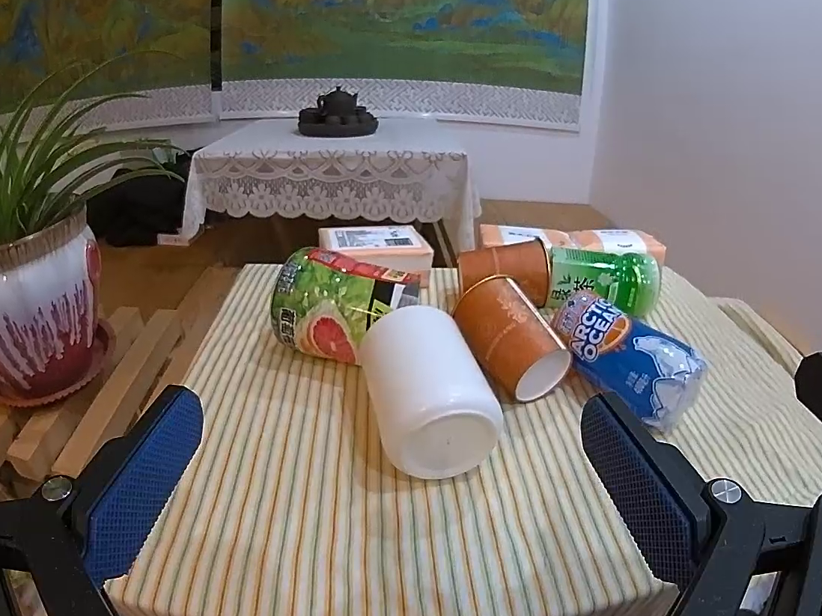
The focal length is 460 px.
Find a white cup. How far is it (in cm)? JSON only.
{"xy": [437, 410], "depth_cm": 23.3}
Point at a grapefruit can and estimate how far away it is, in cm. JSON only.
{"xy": [329, 299], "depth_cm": 33.2}
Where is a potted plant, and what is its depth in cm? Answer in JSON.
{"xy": [25, 200], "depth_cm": 28.3}
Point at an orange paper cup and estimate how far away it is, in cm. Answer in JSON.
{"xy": [512, 343], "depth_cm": 32.2}
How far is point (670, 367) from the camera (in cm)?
26.9
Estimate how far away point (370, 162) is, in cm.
113.1
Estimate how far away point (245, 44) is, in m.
1.628
